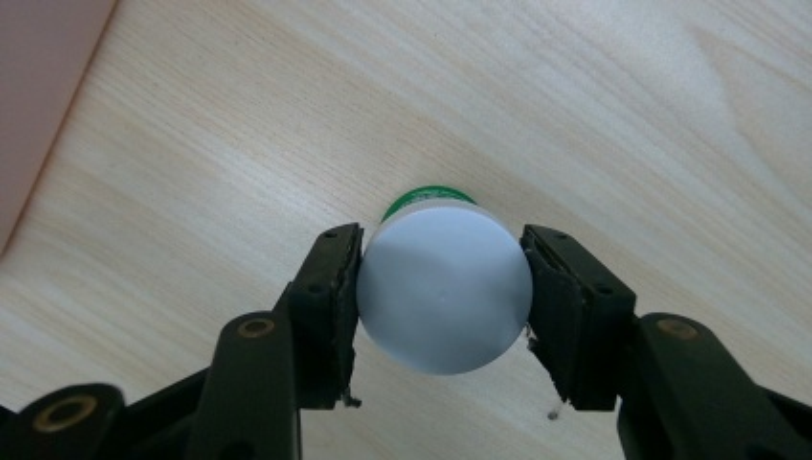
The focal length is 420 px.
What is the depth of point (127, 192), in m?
0.150
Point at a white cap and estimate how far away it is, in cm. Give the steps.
Position in the image: (443, 275)
Edges: (381, 226), (504, 349)
Apparent size = sqrt((504 - 381)**2 + (349 - 226)**2) = 174 px
Physical size ~ 3.4 cm
Depth = focal length * physical size / apparent size = 420 * 3.4 / 174 = 8.2 cm
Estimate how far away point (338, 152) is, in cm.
14.5
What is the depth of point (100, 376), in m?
0.165
